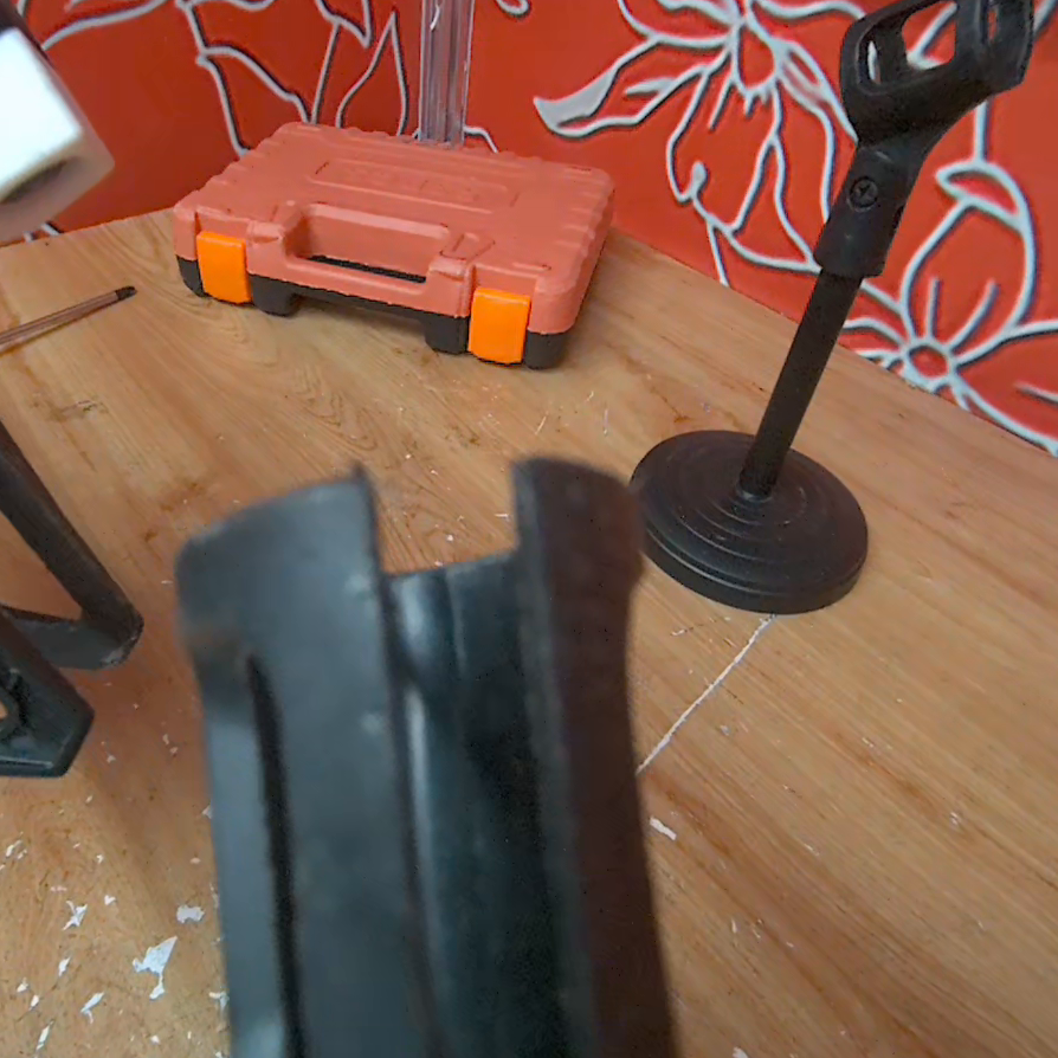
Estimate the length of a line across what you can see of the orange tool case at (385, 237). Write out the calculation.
Actual size ≈ 27.1 cm
Opposite edges: (179, 203), (592, 273)
Size in pixels = √((592 - 179)² + (273 - 203)²) = 419 px
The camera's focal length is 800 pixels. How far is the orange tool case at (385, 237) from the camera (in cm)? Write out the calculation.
Distance = focal length · actual size / size in pixels = 800 · 27.1 / 419 = 51.7 cm
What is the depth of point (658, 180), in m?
0.647
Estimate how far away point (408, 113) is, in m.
0.804
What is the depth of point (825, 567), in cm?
36.5
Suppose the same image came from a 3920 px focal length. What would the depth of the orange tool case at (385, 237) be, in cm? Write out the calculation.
Distance = focal length · actual size / size in pixels = 3920 · 27.1 / 419 = 253.5 cm
